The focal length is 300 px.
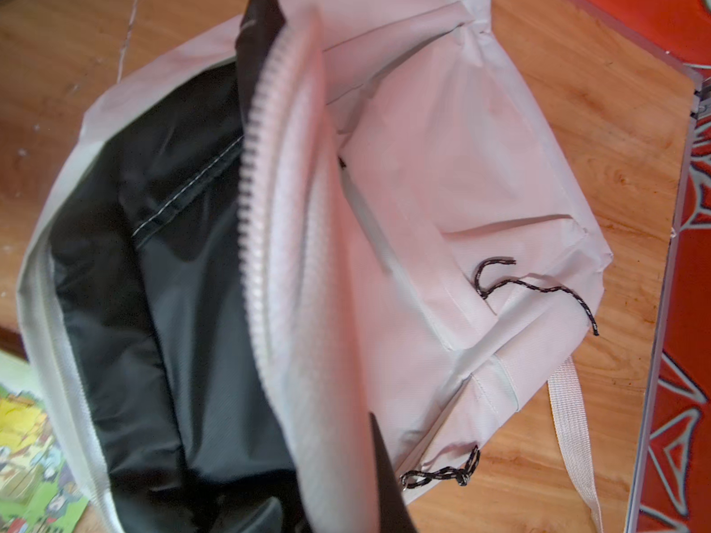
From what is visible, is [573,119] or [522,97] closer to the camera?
[522,97]

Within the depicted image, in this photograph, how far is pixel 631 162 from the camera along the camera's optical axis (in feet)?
1.096

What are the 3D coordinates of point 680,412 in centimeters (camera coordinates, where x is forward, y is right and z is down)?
(36.6, 39.0, 16.3)

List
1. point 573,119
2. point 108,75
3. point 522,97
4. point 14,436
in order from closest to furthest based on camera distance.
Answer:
point 14,436
point 108,75
point 522,97
point 573,119

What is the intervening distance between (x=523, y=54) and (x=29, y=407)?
0.489 m

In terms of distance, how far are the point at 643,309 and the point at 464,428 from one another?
25.6cm

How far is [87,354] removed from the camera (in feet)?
0.567

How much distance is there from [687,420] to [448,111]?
44.0cm

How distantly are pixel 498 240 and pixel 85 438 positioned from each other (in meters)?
0.309

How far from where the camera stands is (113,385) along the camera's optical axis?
18.0 centimetres

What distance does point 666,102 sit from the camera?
0.350 meters

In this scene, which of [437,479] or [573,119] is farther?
[573,119]

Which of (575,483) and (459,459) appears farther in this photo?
(575,483)

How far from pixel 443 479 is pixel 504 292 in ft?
0.493

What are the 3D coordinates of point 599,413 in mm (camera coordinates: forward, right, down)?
(314, 251, 141)

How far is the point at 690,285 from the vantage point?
384mm

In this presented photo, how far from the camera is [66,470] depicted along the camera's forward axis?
204 mm

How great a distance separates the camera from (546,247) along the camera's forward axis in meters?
0.267

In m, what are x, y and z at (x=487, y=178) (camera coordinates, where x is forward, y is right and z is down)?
(0.268, 0.118, -0.074)

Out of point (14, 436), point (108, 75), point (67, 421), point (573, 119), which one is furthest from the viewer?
point (573, 119)

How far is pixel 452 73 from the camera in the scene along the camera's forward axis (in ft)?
0.864

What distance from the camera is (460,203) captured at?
262 mm

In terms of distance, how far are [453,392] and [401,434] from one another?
0.052m
